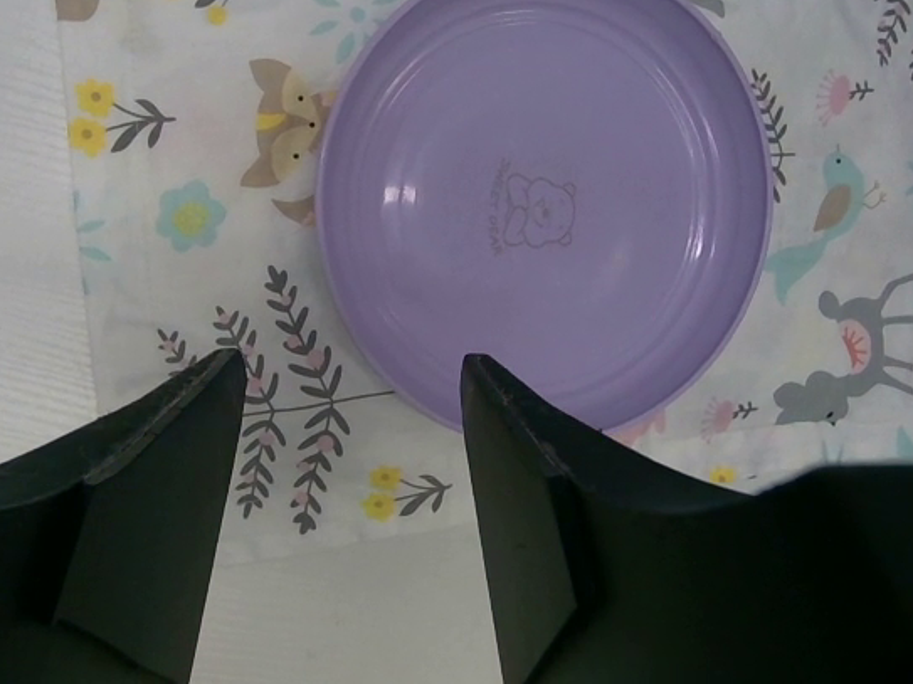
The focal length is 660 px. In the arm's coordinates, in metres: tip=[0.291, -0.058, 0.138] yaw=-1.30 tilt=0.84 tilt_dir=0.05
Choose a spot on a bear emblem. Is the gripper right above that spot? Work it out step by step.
Bear emblem: pixel (527, 207)
Spot straight below the gripper: (292, 313)
Error right in the picture ≈ 0.100 m
Error up in the picture ≈ 0.045 m
Picture right, in the arm's axes = (cos(yaw), sin(yaw)) = (cos(-1.30), sin(-1.30)) = (0.267, -0.964)
Picture up, in the arm's axes = (-sin(yaw), cos(yaw)) = (0.964, 0.267)
Move = error right * picture right + error up * picture up = 0.100 * (0.267, -0.964) + 0.045 * (0.964, 0.267) = (0.070, -0.084) m
Target = tip + move = (0.291, -0.058) + (0.070, -0.084) = (0.361, -0.142) m
Length of the move = sqrt(0.070^2 + (-0.084)^2) = 0.109 m
Lined up (within 0.02 m)? 0.109 >= 0.02, so no
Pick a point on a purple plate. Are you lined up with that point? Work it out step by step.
Purple plate: pixel (636, 79)
Spot straight below the gripper: (292, 313)
Error right in the picture ≈ 0.148 m
Error up in the picture ≈ 0.101 m
Picture right, in the arm's axes = (cos(yaw), sin(yaw)) = (cos(-1.30), sin(-1.30)) = (0.267, -0.964)
Picture up, in the arm's axes = (-sin(yaw), cos(yaw)) = (0.964, 0.267)
Move = error right * picture right + error up * picture up = 0.148 * (0.267, -0.964) + 0.101 * (0.964, 0.267) = (0.137, -0.116) m
Target = tip + move = (0.291, -0.058) + (0.137, -0.116) = (0.428, -0.174) m
Length of the move = sqrt(0.137^2 + (-0.116)^2) = 0.180 m
Lined up (within 0.02 m)? 0.180 >= 0.02, so no
